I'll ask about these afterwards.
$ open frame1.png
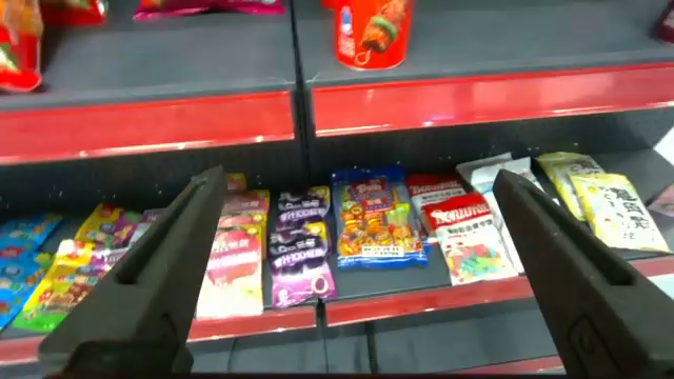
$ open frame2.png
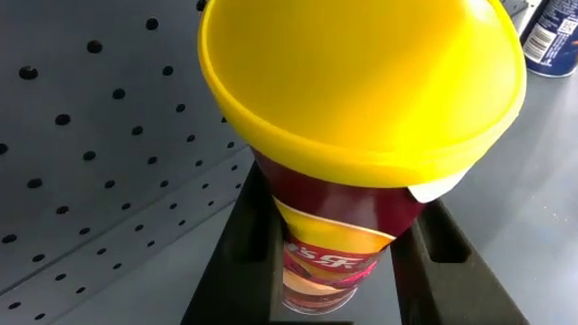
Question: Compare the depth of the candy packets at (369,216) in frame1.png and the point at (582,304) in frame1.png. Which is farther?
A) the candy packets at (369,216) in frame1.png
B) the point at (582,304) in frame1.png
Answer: A

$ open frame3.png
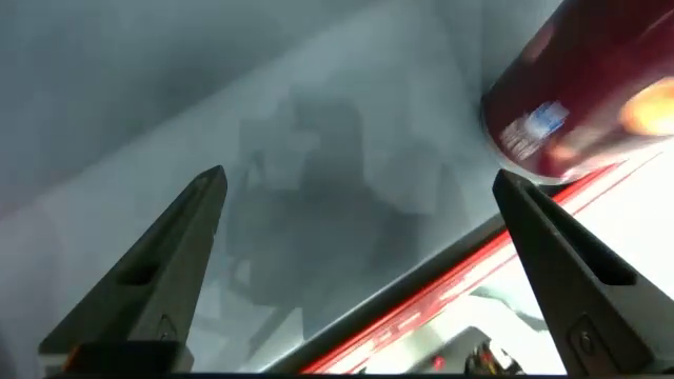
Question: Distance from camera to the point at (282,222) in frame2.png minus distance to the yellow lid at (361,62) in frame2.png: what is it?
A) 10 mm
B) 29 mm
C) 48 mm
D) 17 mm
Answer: B

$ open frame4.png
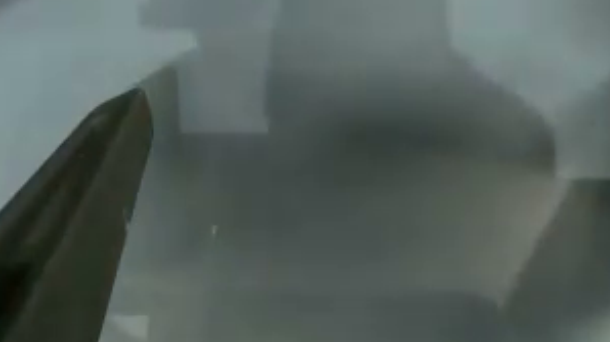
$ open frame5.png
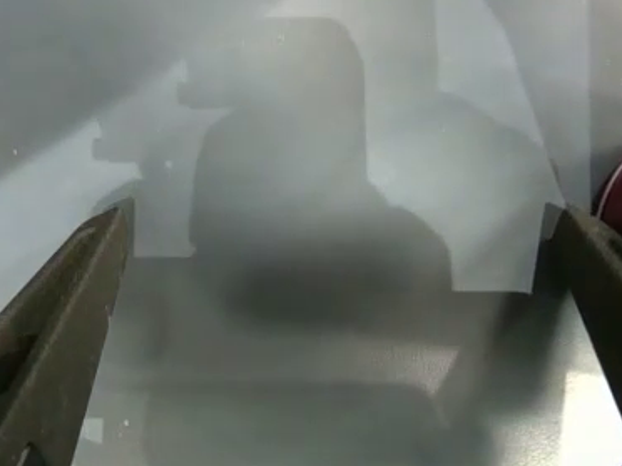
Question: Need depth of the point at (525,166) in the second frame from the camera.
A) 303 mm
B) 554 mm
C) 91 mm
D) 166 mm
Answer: A

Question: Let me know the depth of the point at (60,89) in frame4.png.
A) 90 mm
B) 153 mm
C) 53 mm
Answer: B

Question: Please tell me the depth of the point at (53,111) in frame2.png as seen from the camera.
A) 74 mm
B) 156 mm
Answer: B

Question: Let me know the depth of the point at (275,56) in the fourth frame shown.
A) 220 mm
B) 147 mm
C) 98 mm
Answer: B

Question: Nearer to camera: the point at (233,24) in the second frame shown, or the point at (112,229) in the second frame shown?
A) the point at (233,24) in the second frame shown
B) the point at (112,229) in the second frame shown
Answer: A

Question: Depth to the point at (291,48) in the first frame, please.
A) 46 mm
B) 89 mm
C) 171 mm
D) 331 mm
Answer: D

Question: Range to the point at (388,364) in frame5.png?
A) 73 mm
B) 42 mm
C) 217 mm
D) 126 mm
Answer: D

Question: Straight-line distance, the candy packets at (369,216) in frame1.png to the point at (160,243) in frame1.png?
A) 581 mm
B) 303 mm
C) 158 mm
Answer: A

